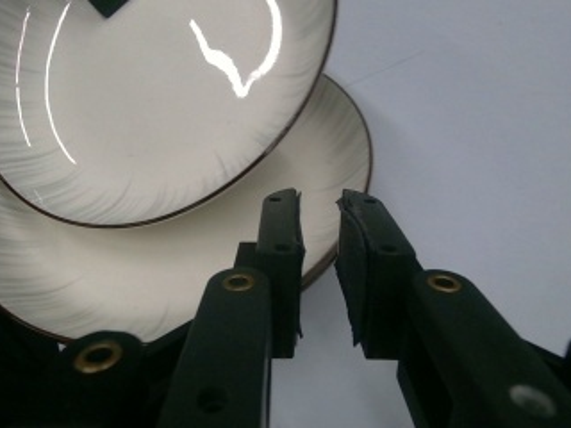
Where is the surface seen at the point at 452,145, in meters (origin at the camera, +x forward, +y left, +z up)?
(0.226, -0.098, 0.040)

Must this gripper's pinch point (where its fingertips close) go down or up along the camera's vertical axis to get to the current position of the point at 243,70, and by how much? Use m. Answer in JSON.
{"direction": "up", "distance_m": 0.073}

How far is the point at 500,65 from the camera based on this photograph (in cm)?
27.1

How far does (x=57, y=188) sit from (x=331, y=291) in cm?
14.0

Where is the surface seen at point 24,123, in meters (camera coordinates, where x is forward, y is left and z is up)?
(0.199, 0.134, 0.046)

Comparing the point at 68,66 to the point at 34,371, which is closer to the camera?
the point at 68,66

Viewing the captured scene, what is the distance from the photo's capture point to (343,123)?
7.43 inches

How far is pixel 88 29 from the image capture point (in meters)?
0.20

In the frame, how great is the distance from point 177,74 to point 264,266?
0.479 feet

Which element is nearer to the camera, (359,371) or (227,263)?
(359,371)

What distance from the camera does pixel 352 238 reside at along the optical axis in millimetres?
91

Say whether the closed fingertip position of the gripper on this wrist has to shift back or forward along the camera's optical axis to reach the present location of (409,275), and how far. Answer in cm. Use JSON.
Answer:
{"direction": "back", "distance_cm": 3.7}

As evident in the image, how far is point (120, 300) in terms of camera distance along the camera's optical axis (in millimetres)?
170

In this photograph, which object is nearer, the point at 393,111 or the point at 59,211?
the point at 59,211

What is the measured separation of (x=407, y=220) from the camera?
0.20 m

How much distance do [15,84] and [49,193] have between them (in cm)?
6.5

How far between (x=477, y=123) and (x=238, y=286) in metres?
0.22

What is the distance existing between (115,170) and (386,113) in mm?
164

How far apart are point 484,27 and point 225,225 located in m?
0.27

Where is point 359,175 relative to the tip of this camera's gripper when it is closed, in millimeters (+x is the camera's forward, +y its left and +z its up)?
(53, -22, 23)

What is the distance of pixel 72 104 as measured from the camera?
0.20m

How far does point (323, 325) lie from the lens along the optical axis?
0.17 meters

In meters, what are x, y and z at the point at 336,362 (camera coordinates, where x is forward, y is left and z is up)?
(0.156, -0.021, -0.060)

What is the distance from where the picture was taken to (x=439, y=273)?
0.07 meters

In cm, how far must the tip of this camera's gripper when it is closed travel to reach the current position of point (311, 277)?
2.4

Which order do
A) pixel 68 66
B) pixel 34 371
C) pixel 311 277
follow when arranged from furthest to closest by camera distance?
pixel 34 371
pixel 68 66
pixel 311 277

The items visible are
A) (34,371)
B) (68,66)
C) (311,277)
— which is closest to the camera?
(311,277)
